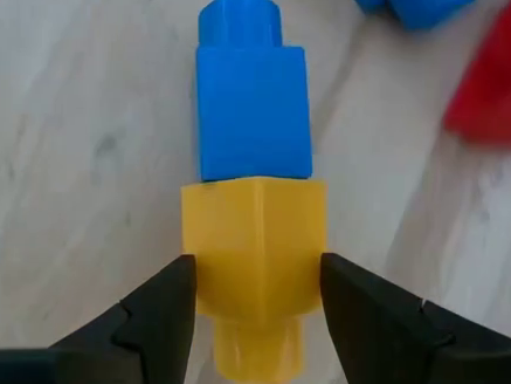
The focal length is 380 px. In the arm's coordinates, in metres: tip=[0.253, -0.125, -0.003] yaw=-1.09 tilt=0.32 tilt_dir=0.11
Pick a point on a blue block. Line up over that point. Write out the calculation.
Blue block: pixel (253, 97)
Spot straight below the gripper: (254, 266)
Offset right in the picture ≈ 0.000 m
Offset up in the picture ≈ 0.047 m
Picture right, in the arm's axes = (cos(yaw), sin(yaw)) = (cos(-1.09), sin(-1.09)) = (0.462, -0.887)
Picture up, in the arm's axes = (-sin(yaw), cos(yaw)) = (0.887, 0.462)
Move = offset right × picture right + offset up × picture up = 0.000 × (0.462, -0.887) + 0.047 × (0.887, 0.462) = (0.042, 0.022) m
New position = tip + move = (0.253, -0.125) + (0.042, 0.022) = (0.295, -0.103) m
Distance to move = √(0.042² + 0.022²) = 0.047 m
Lined up already (within 0.02 m)? 0.047 ≥ 0.02, so no
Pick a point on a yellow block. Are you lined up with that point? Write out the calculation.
Yellow block: pixel (254, 261)
Spot straight below the gripper: (254, 266)
Offset right in the picture ≈ -0.001 m
Offset up in the picture ≈ 0.004 m
Picture right, in the arm's axes = (cos(yaw), sin(yaw)) = (cos(-1.09), sin(-1.09)) = (0.462, -0.887)
Picture up, in the arm's axes = (-sin(yaw), cos(yaw)) = (0.887, 0.462)
Move = offset right × picture right + offset up × picture up = -0.001 × (0.462, -0.887) + 0.004 × (0.887, 0.462) = (0.003, 0.003) m
New position = tip + move = (0.253, -0.125) + (0.003, 0.003) = (0.256, -0.122) m
Distance to move = √(0.003² + 0.003²) = 0.004 m
Lined up (within 0.02 m)? 0.004 < 0.02, so yes
